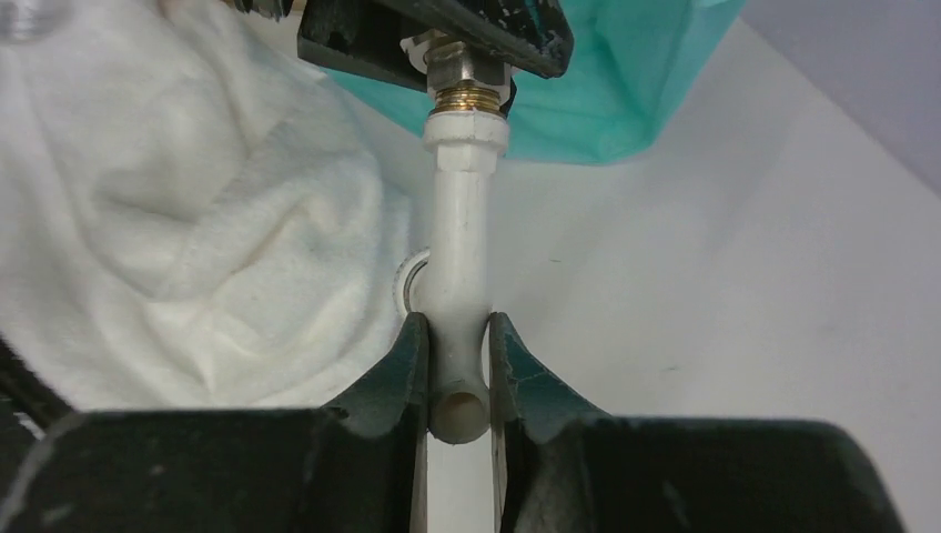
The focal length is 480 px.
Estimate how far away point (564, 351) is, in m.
0.403
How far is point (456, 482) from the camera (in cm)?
35.9
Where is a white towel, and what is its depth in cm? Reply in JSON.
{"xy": [204, 219], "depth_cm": 28.8}
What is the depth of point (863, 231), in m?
0.508
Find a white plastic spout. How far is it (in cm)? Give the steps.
Pixel: (465, 133)
Edges: (444, 440), (467, 111)
Span in pixels = sqrt((467 - 444)**2 + (440 - 111)**2) = 330 px
Physical span ~ 8.9 cm
Distance from the camera = focal length * physical span / span in pixels = 480 * 8.9 / 330 = 12.9 cm
